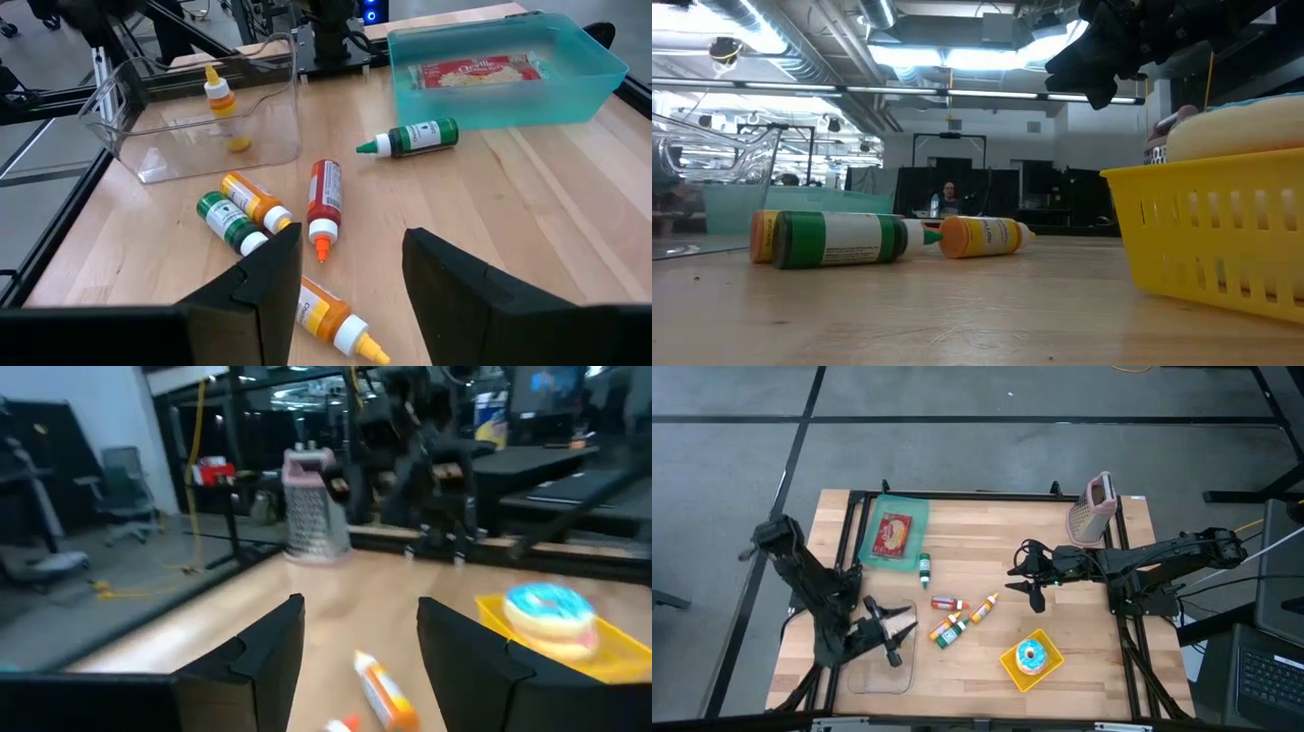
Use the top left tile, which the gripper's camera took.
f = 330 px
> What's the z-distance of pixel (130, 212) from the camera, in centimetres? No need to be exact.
40 centimetres
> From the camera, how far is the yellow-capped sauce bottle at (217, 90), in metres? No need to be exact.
0.43 metres
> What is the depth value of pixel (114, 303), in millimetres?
319 millimetres
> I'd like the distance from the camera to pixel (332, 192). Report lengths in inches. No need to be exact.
13 inches
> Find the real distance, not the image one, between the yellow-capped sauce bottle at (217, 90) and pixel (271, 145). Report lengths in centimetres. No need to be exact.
10 centimetres
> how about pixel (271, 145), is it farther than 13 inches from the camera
yes
